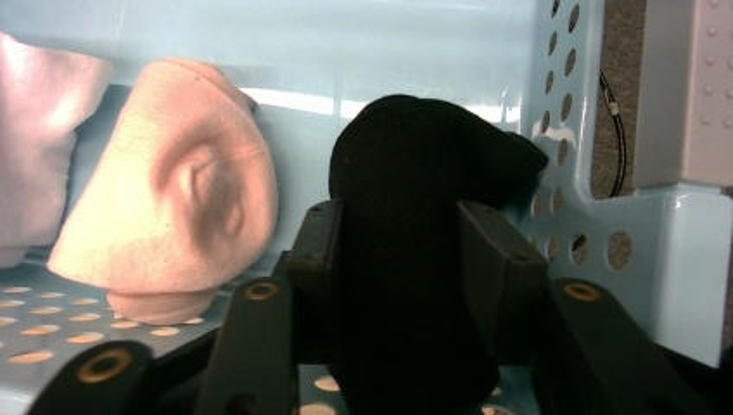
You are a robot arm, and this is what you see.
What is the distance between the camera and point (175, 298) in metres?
0.124
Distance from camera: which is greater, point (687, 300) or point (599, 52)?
point (599, 52)
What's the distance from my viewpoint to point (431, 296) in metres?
0.088
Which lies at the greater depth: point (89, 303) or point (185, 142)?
point (89, 303)
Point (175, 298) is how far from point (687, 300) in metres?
0.136
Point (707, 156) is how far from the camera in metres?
0.071
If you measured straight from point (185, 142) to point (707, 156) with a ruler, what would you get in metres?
0.134
